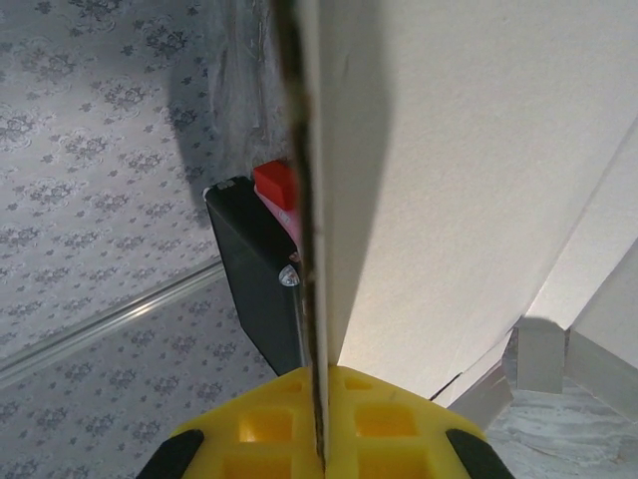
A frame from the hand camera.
1. I need to know if the point at (168, 326) is closer than 19 in to the camera. (yes/no)
No
2. Compute the depth of the point at (39, 310) in camera coordinates. Answer in inches. A rough figure will do. Answer in a sentence.
Its depth is about 27 in.
3. Depth reading at the point at (121, 186), in inches? A rough figure will do. Answer in a sentence.
It's 23 in away.
4. At what distance from the camera does the point at (243, 191) appear, in inches? A rough figure will do. Tell me briefly.
Estimated at 19 in.
5. Please give distance of the point at (39, 310) from the point at (213, 197). Answer in inches. A rough figure will do. Tell me briefly.
Roughly 18 in in a straight line.
6. Which of the point at (73, 177) and the point at (63, 284) is at the greater distance from the camera? Answer in a sentence.
The point at (63, 284) is more distant.
